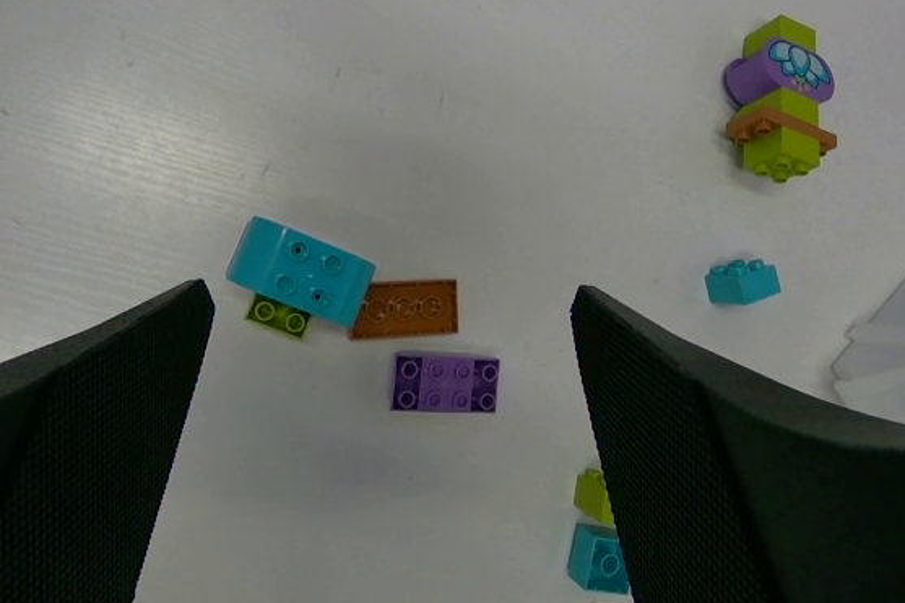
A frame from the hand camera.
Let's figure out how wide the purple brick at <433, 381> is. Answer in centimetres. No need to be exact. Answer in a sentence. The real-world width of the purple brick at <433, 381> is close to 3 cm.
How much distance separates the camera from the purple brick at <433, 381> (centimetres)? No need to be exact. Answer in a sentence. The distance between the lens and the purple brick at <433, 381> is 36 cm.
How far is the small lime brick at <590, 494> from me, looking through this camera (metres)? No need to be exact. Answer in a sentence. The range from the camera to the small lime brick at <590, 494> is 0.39 m.
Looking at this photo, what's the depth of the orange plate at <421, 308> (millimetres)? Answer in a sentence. The distance between the lens and the orange plate at <421, 308> is 364 mm.
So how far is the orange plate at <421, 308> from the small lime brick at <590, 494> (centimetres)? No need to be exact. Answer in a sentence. Between the orange plate at <421, 308> and the small lime brick at <590, 494>, the distance is 16 cm.
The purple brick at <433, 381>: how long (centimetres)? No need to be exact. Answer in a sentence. The true length of the purple brick at <433, 381>, not its pixel size, is 6 cm.
